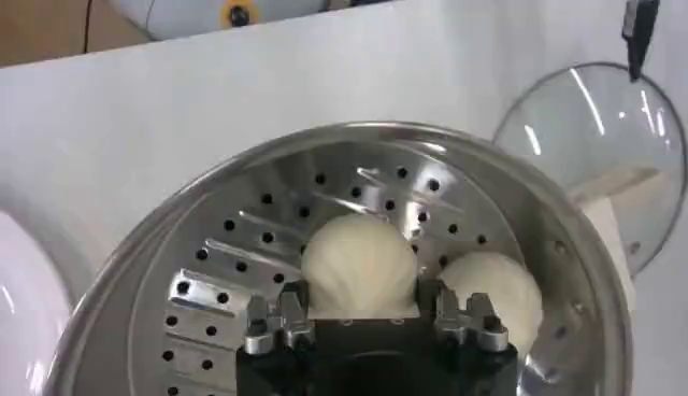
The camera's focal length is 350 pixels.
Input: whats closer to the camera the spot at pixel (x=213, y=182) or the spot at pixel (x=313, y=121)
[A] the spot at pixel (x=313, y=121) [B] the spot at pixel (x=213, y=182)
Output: B
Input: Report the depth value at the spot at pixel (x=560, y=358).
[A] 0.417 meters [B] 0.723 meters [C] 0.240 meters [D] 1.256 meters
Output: C
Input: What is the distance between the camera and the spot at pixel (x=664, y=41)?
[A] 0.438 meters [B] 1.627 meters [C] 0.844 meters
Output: A
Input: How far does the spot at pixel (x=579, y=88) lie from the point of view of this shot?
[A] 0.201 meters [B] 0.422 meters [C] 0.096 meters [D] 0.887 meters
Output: B
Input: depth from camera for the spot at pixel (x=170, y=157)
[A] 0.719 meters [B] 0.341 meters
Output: B
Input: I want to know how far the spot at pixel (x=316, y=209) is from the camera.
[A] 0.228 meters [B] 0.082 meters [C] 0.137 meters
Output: A
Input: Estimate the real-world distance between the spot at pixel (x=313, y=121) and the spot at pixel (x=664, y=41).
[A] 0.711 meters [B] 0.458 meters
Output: B
